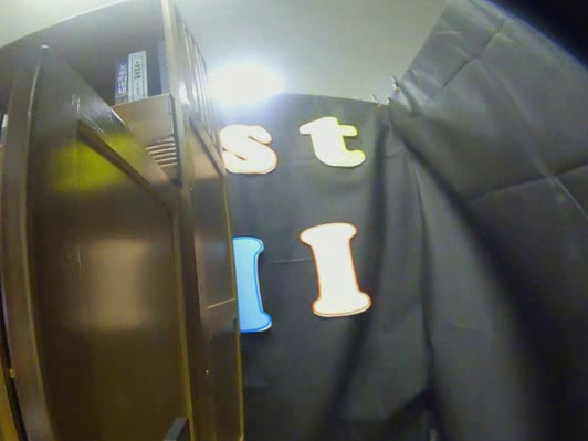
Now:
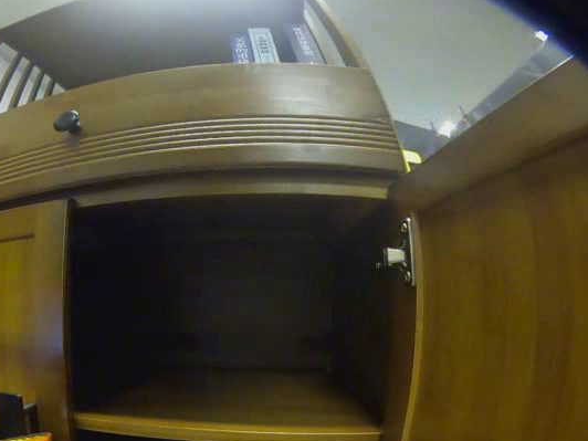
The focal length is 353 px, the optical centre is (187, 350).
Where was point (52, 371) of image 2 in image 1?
out of view
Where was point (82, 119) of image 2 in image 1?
out of view
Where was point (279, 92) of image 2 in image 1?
hidden
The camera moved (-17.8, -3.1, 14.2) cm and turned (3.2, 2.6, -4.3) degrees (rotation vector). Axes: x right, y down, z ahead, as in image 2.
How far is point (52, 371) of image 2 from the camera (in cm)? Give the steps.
Match in image 1: out of view, so can't triangulate
Estimated depth ~ 29.3 cm
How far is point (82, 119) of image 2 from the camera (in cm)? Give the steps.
Match in image 1: out of view, so can't triangulate
Estimated depth ~ 25.1 cm
